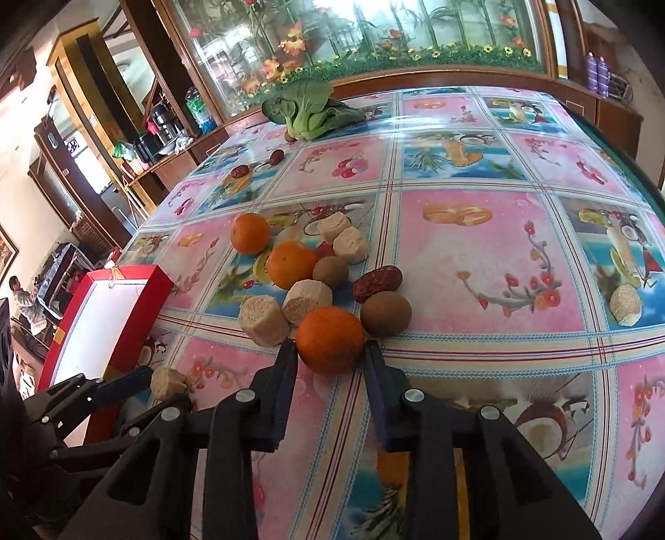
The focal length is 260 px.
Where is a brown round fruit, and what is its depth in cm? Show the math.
Pixel: (386, 310)
Edges: (376, 293), (395, 335)
Size in pixels = √((395 - 376)² + (335 - 293)²) = 46 px
Physical size ≈ 2.3 cm
Distance = focal length · physical size / size in pixels = 260 · 2.3 / 46 = 13.0 cm
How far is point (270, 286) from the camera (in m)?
0.185
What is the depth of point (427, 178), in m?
0.208
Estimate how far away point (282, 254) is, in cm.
16.1
